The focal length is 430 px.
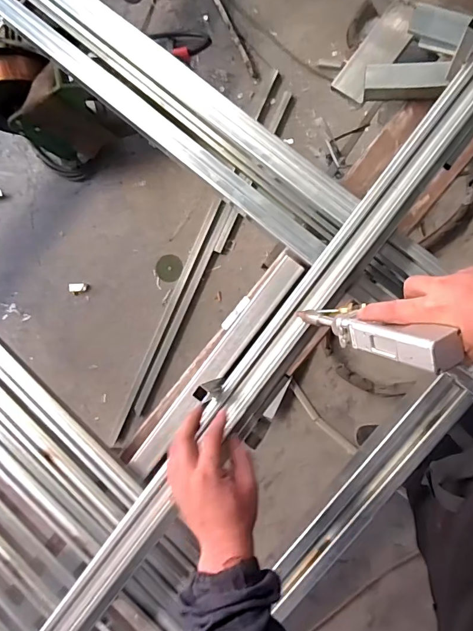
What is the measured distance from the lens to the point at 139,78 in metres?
0.747

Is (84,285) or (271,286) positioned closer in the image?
(271,286)

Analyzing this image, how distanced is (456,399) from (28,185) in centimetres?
157.8

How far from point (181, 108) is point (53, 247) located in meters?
1.006

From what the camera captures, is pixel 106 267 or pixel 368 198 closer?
pixel 368 198

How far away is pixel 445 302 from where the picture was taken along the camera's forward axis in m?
0.376

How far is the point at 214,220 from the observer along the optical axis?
1.447m

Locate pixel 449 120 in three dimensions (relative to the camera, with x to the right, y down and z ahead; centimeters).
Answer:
(28.3, -25.9, 55.2)

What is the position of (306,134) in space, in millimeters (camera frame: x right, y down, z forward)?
(234, -597, 1412)

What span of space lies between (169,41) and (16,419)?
1.344m

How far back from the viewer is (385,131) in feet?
2.333

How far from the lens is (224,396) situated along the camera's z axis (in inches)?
23.98

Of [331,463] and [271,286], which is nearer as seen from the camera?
[271,286]

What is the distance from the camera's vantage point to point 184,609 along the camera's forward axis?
1.470 ft

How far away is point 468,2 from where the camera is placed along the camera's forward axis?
0.758 m

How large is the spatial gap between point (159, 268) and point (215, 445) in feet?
3.444

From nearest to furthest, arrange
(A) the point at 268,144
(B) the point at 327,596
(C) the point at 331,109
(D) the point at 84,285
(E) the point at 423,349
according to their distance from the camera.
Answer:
(E) the point at 423,349 → (A) the point at 268,144 → (B) the point at 327,596 → (C) the point at 331,109 → (D) the point at 84,285

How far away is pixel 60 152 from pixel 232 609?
1.445 m

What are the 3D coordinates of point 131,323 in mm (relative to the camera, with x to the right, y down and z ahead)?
(-355, 25, 1510)

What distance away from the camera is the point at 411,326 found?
39.8 centimetres

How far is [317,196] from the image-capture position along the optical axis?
2.179ft

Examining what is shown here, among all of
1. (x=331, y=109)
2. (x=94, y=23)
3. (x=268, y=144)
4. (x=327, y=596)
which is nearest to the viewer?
(x=268, y=144)

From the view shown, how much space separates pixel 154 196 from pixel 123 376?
0.625m
